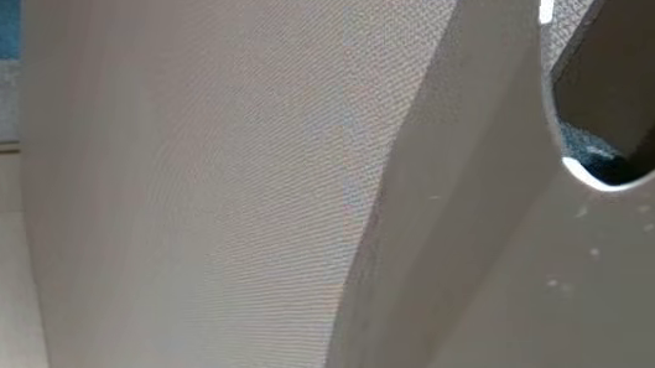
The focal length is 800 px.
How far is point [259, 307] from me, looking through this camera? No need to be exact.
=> 12 in from the camera.
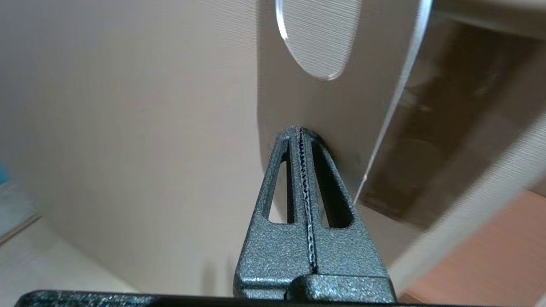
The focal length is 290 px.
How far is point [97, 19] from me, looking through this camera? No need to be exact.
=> 10 in from the camera.
